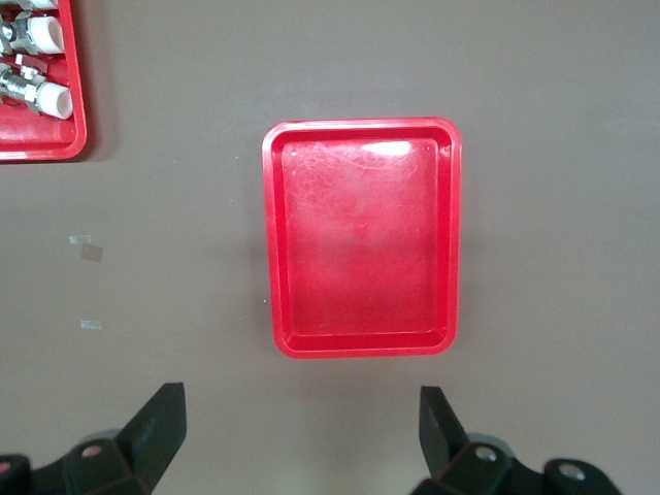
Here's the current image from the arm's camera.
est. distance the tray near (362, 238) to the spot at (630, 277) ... 16 inches
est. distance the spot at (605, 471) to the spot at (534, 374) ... 9 inches
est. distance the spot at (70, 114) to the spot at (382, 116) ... 17 inches
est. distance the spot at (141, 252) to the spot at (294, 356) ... 11 inches
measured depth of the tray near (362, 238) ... 23 inches
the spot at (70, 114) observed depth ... 21 inches
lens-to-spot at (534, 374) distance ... 24 inches
